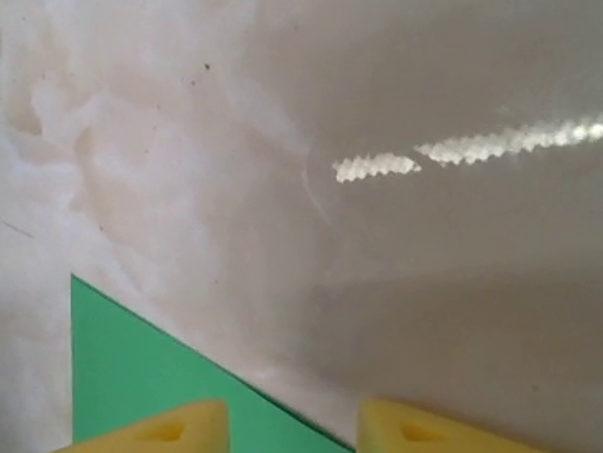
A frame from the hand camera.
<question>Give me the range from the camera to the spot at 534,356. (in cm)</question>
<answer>7.6</answer>
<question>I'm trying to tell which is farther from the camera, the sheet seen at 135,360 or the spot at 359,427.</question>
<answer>sheet seen at 135,360</answer>
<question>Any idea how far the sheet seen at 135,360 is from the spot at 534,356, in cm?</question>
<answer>7.8</answer>
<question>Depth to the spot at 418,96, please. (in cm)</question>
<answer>7.6</answer>
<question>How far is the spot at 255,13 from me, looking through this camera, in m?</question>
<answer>0.088</answer>
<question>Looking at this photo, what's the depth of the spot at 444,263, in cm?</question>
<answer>8.0</answer>
